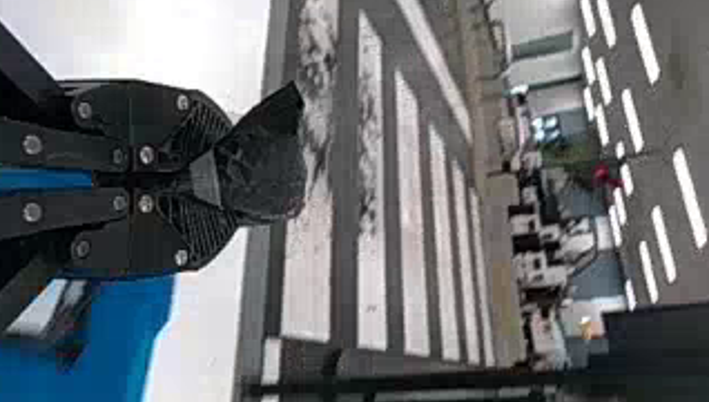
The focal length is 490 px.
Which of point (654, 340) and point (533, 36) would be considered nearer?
point (654, 340)

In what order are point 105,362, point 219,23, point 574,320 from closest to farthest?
point 105,362
point 219,23
point 574,320

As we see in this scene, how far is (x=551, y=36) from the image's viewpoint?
9.114 metres

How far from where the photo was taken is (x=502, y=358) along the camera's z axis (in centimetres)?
665.0

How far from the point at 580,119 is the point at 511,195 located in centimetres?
403.1

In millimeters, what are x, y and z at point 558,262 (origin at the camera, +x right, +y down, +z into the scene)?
(4173, 1253, 9646)

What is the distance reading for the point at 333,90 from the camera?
9.083 feet

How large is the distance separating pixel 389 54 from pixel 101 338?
378.8 centimetres

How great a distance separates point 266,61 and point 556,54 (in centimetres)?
869.5

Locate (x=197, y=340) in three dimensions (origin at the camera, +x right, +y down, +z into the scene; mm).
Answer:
(-151, 134, 488)

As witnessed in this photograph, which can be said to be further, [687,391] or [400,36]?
[400,36]

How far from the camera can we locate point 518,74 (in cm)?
965.4

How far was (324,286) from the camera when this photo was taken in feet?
7.632

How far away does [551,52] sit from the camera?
30.351ft

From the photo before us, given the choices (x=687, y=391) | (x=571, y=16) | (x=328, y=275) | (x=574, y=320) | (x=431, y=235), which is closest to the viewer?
(x=687, y=391)

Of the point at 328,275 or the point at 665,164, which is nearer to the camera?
the point at 328,275

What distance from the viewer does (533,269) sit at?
8.918 m

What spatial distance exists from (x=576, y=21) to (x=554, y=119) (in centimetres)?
203.5

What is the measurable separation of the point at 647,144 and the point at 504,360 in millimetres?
4255

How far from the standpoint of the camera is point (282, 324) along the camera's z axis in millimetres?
1974

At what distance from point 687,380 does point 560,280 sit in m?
8.939

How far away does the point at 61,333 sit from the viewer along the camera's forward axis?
1.089 feet

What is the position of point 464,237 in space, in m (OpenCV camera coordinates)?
(1.280, 0.421, 5.538)
